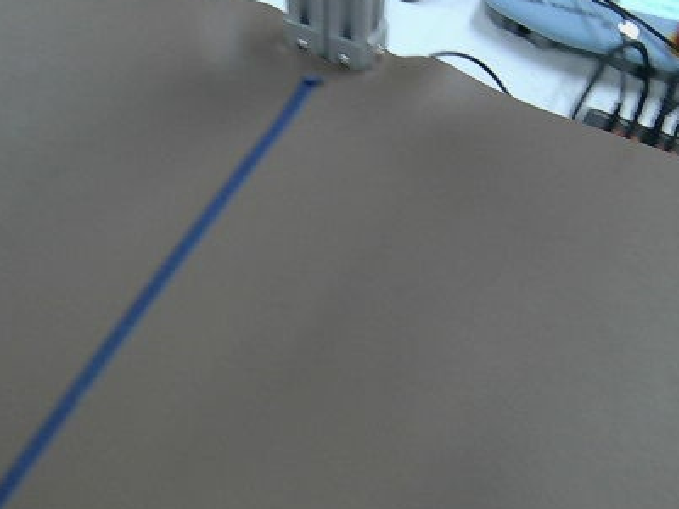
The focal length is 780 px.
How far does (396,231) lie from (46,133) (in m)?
0.248

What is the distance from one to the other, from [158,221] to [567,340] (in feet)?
0.825

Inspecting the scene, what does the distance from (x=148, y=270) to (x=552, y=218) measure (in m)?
0.245

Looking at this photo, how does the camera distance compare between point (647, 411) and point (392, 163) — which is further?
point (392, 163)

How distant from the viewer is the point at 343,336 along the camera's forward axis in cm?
43.8

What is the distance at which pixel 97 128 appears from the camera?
0.531 metres

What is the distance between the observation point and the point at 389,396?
0.418m

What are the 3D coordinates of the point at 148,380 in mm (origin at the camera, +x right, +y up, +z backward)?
(-105, -69, -423)

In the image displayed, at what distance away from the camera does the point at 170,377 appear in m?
0.424

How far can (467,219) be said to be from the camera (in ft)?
1.591

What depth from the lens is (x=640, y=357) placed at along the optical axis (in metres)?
0.432

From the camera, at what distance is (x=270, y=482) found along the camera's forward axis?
1.282 ft

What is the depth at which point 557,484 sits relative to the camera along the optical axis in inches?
15.42

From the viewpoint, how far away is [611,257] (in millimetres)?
469

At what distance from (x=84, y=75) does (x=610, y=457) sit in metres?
0.424

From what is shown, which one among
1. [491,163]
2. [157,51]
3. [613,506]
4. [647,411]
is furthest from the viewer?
[157,51]

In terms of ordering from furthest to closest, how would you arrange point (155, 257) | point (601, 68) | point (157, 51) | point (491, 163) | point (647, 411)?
point (601, 68) → point (157, 51) → point (491, 163) → point (155, 257) → point (647, 411)

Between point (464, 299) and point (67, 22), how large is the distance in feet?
1.211

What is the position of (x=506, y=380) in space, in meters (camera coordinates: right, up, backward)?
(0.089, -0.068, -0.424)

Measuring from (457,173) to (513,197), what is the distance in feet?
0.124

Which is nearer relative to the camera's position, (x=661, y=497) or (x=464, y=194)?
(x=661, y=497)

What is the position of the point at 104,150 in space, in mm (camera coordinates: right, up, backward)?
(-157, 70, -519)
